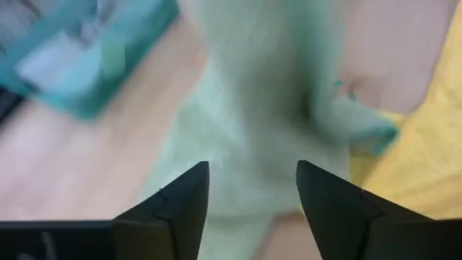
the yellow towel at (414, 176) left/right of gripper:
right
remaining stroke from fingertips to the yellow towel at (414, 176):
35 millimeters
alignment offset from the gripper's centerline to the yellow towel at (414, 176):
right 108 millimeters / down 23 millimeters
